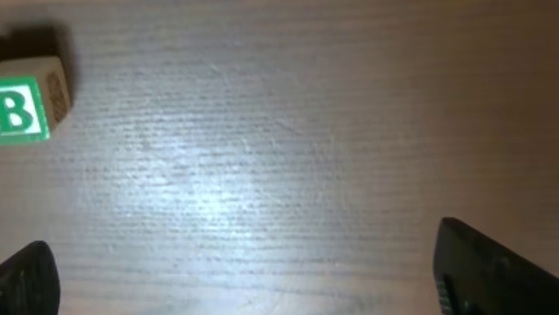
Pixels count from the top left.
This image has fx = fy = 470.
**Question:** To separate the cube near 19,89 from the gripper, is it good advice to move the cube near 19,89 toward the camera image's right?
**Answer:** No

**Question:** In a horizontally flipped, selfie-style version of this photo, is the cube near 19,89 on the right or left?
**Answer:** Right

